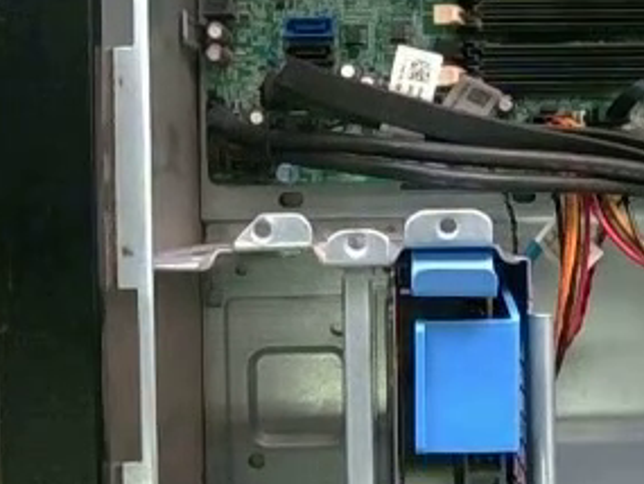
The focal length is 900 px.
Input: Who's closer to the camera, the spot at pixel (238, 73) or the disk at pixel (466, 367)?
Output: disk at pixel (466, 367)
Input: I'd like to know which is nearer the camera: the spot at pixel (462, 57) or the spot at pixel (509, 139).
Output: spot at pixel (509, 139)
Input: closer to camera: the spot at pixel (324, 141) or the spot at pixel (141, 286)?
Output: spot at pixel (141, 286)
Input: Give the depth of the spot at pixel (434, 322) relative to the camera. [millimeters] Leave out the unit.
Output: 174
